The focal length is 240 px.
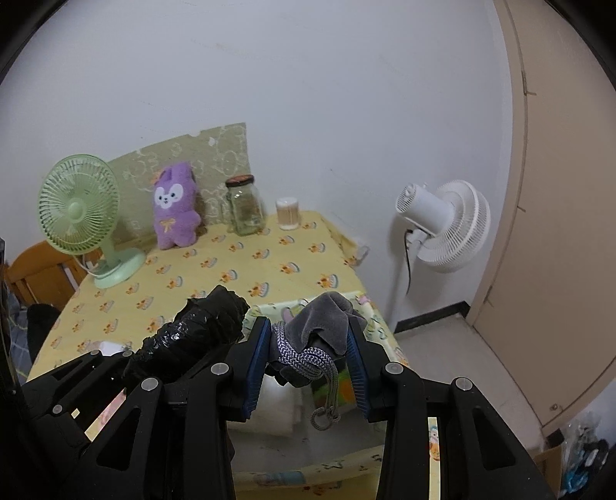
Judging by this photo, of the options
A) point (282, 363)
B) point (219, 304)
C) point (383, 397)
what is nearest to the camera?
point (383, 397)

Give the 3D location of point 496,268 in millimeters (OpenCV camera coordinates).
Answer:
(917, 23, 876)

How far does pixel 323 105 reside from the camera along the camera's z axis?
1.767 ft

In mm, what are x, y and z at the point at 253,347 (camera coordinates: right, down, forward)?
(-22, 35, 92)

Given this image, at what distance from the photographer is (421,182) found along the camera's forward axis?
70.5 cm

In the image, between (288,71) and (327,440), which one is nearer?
(327,440)

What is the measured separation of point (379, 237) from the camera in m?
0.790

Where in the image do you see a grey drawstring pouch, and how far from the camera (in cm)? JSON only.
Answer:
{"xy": [320, 327], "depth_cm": 10.6}

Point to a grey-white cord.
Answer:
[304, 356]

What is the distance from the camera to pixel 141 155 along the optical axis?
498 millimetres

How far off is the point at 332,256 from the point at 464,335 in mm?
1088

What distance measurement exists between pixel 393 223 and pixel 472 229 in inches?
12.36

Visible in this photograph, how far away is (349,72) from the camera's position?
492 millimetres

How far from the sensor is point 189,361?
0.108 metres

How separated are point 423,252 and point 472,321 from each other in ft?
2.704

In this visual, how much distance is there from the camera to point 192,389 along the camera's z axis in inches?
2.51

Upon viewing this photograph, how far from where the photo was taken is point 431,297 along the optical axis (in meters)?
1.039

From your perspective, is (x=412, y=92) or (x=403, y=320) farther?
(x=403, y=320)

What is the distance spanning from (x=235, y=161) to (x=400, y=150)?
492 mm
